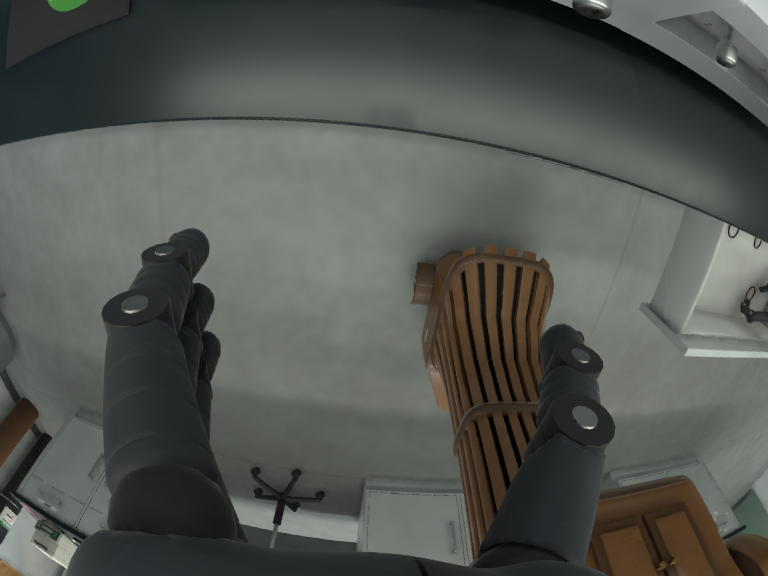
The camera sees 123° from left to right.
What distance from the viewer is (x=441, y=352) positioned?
39.73 inches

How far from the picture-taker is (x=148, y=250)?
0.312 feet

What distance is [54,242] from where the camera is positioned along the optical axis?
1.198 meters

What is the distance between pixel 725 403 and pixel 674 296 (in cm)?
247.4

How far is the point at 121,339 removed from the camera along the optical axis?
0.057 meters

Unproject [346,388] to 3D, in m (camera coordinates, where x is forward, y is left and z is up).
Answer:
(1.506, 0.163, -0.437)

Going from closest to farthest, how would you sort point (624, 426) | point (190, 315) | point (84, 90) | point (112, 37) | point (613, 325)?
point (190, 315), point (112, 37), point (84, 90), point (613, 325), point (624, 426)

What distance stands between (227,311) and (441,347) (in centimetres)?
86.3

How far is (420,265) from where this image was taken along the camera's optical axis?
1.138 meters

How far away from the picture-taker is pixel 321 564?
1.18 inches

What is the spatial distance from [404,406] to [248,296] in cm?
82.9

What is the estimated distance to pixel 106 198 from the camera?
3.660 ft

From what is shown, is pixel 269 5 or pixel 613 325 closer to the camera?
pixel 269 5

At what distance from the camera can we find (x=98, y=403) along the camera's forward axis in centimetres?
169.2

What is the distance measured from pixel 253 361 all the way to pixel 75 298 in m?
1.040

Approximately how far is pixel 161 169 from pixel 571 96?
4.279 ft

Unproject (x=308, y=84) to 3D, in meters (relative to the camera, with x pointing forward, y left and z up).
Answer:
(0.245, 0.059, 0.160)

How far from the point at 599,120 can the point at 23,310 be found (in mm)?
2676

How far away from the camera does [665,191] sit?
0.890 ft

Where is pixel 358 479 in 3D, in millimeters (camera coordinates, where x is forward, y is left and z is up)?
(1842, 146, -1096)

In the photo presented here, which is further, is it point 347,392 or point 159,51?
point 347,392

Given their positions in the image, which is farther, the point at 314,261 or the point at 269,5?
the point at 314,261

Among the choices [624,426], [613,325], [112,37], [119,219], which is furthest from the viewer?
[624,426]
